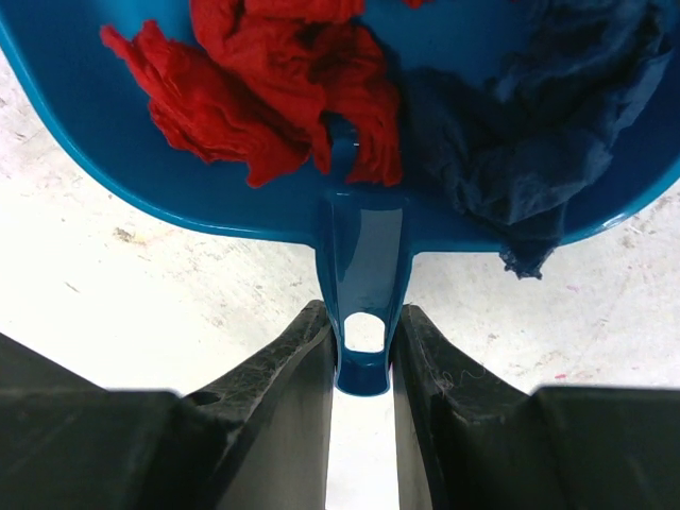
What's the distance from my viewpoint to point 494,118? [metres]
~0.089 metres.

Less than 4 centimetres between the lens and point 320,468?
No.

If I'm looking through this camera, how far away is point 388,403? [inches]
~9.8 inches.

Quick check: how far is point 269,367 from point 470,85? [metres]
~0.070 metres.

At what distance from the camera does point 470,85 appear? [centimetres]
~9.3 centimetres.

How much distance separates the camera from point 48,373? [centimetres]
~24.2 centimetres.

